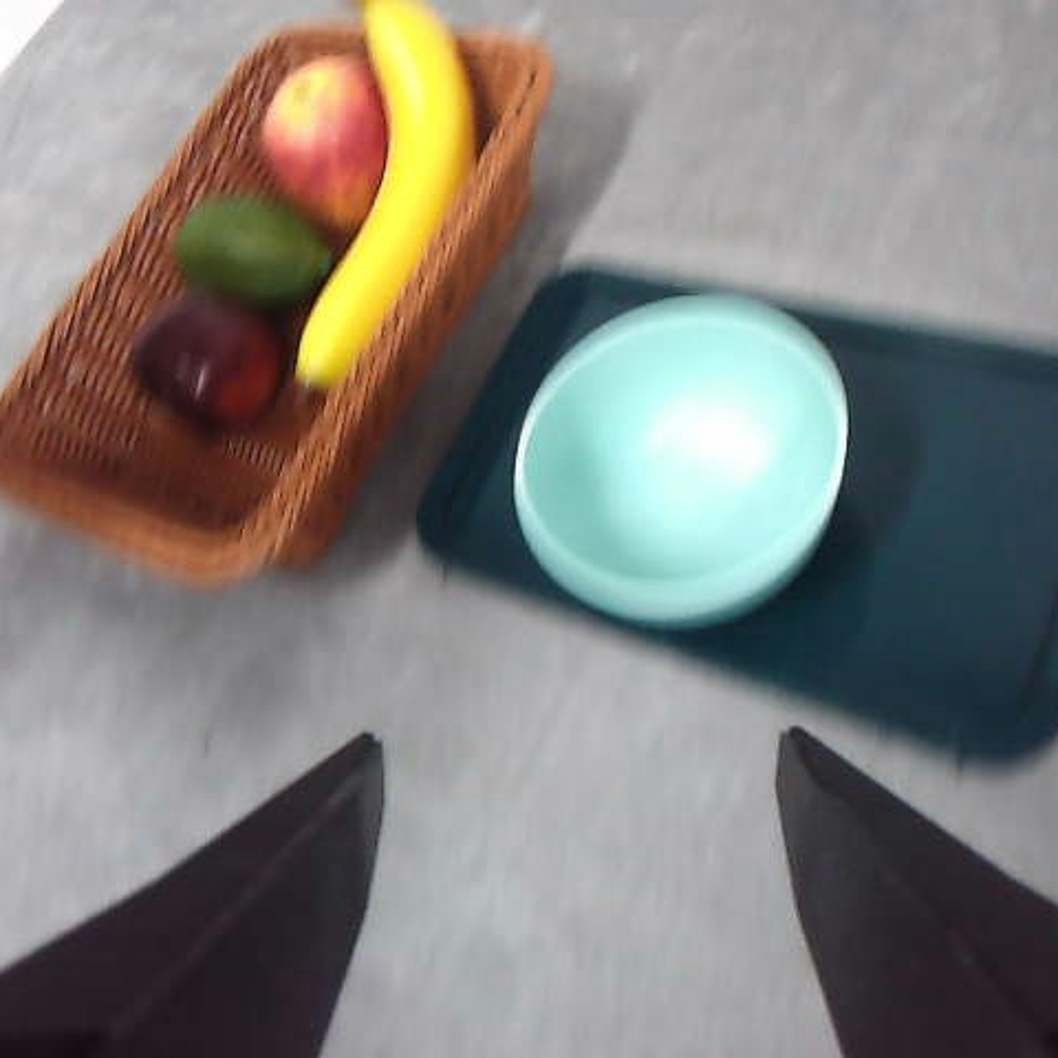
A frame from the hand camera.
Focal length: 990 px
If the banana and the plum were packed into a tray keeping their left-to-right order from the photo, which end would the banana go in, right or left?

right

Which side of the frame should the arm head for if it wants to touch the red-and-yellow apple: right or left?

left

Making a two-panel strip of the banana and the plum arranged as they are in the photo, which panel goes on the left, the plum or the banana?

the plum

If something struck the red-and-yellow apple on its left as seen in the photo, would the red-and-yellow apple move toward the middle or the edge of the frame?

the middle

